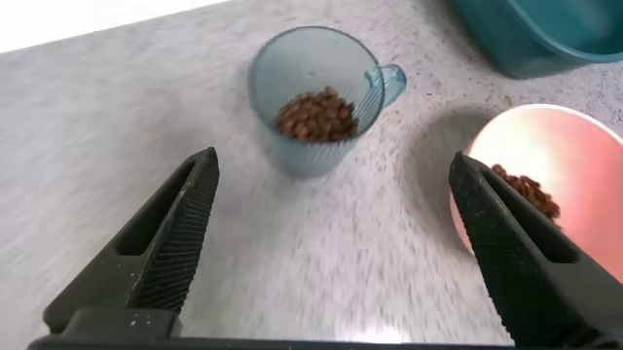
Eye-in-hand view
Query: please estimate depth for the point at 477,238
Result: 101 mm
Query: Which one is closer to the lens, the point at 620,107 or the point at 182,240, in this image?
Result: the point at 182,240
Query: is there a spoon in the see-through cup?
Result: no, there's no spoon in it.
Query: What is the distance between the camera and the cup at 311,102?
Result: 251 mm
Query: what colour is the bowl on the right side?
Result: pink
Query: The point at 468,124 — depth?
Result: 315 mm
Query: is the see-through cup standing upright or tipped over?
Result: it's standing upright.
